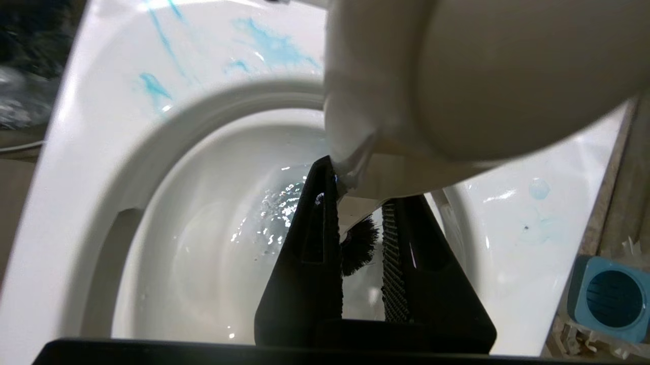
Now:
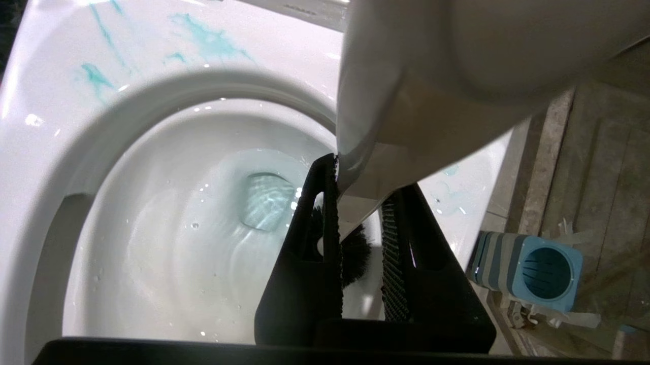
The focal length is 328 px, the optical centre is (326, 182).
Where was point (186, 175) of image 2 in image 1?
[233, 187]
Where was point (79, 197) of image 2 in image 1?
[130, 213]
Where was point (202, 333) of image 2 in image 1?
hidden
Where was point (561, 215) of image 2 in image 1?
[623, 232]
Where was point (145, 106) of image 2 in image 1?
[202, 117]
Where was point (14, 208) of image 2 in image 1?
[69, 225]
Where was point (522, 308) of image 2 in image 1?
[578, 333]
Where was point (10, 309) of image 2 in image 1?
[64, 332]
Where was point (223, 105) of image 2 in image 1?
[278, 115]
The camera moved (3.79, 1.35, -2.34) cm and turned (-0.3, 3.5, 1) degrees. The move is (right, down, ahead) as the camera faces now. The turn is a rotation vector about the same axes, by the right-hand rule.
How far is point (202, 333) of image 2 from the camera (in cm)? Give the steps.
Match in image 1: hidden, so can't triangulate
Estimated depth ~ 37.2 cm
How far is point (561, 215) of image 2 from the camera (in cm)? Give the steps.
Match in image 1: (623, 232)
Lens distortion: too large to triangulate
Estimated depth ~ 64.5 cm
